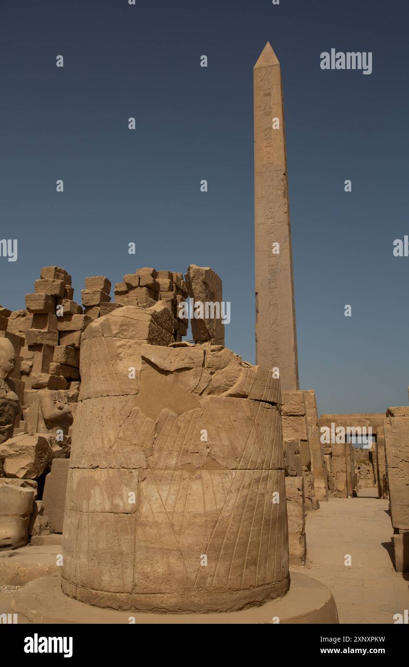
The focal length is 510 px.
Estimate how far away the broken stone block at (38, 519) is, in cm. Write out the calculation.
Edge pixels: (36, 500), (40, 535)
True size ~ 39.0 cm
Apparent size = sqrt((40 - 36)**2 + (535 - 500)**2) = 35 px
Distance from the camera = focal length * true size / apparent size = 510 * 39.0 / 35 = 568.3 cm
